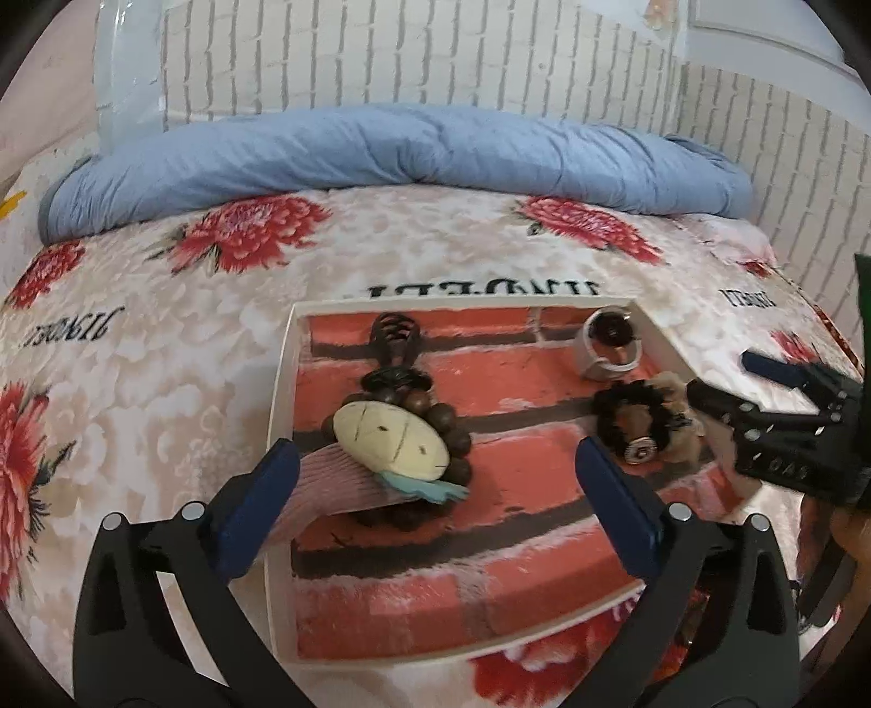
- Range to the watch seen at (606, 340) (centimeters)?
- Roughly 28.7 cm.
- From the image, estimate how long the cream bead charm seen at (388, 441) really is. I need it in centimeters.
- About 7.2 cm, I think.
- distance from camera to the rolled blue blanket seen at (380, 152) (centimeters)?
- Maybe 51.6 cm.
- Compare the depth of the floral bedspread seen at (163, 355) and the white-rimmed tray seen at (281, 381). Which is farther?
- The floral bedspread, I'd say.
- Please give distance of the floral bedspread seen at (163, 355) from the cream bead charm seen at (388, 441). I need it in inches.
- That's roughly 9.3 in.
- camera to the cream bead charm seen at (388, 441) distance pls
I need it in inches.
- The camera is 5.8 in from the cream bead charm seen at (388, 441).
